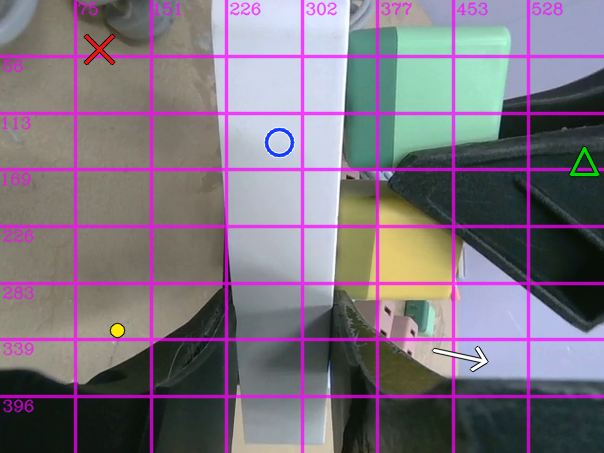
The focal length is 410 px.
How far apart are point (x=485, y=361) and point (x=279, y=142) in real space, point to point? 29.6 inches
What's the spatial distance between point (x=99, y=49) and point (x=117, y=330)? 5.8 inches
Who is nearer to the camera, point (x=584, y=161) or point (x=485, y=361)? point (x=584, y=161)
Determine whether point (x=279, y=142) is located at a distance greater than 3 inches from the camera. yes
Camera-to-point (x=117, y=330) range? 8.3 inches
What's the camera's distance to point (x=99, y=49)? 8.4 inches
